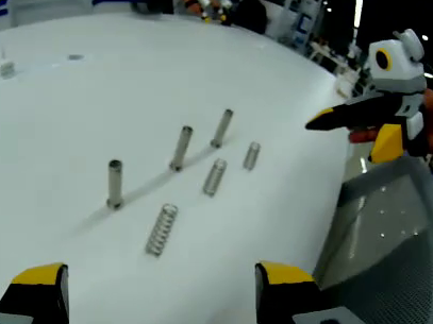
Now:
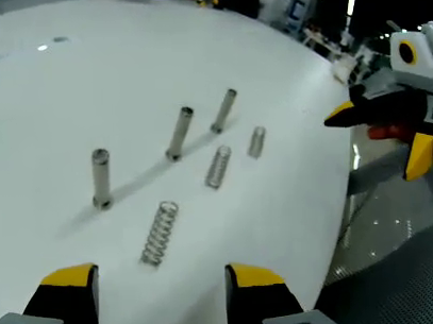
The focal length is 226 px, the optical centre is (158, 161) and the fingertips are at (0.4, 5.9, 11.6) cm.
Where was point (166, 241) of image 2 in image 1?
[167, 236]
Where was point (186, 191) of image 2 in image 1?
[186, 197]
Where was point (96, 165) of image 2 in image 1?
[112, 172]
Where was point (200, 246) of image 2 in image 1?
[196, 243]
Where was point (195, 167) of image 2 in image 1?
[194, 177]
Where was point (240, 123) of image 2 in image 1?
[237, 139]
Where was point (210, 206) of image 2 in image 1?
[206, 210]
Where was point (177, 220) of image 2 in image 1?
[176, 220]
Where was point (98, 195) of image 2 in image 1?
[111, 198]
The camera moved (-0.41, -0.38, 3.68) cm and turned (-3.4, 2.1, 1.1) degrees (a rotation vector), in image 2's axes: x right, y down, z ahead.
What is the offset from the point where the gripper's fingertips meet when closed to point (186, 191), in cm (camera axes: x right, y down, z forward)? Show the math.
In image 1: (186, 197)
Lens distortion: small
Without the rotation = (186, 197) rotated by (3.4, -2.1, -1.1) degrees = (178, 183)
Disparity in x = 178 - 186 = -8 px, too small to triangulate
Estimated depth ≈ 20.5 cm
Right of the camera = (x - centre x) * depth / focal length = (186 - 158) * 20.5 / 226 = 2.5 cm
Down from the camera = (y - centre y) * depth / focal length = (191 - 161) * 20.5 / 226 = 2.7 cm
Offset = (right, down, depth) - fingertips = (2.5, 2.7, 20.5) - (0.4, 5.9, 11.6) = (2.1, -3.2, 8.9) cm
Between the fingers? no
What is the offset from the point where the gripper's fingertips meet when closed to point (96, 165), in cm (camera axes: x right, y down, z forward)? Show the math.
In image 1: (112, 172)
Lens distortion: small
Without the rotation = (112, 172) rotated by (3.4, -2.1, -1.1) degrees = (103, 160)
Disparity in x = 103 - 96 = 7 px, too small to triangulate
Estimated depth ≈ 13.7 cm
Right of the camera = (x - centre x) * depth / focal length = (96 - 158) * 13.7 / 226 = -3.8 cm
Down from the camera = (y - centre y) * depth / focal length = (165 - 161) * 13.7 / 226 = 0.2 cm
Offset = (right, down, depth) - fingertips = (-3.8, 0.2, 13.7) - (0.4, 5.9, 11.6) = (-4.2, -5.7, 2.1) cm
Between the fingers? no
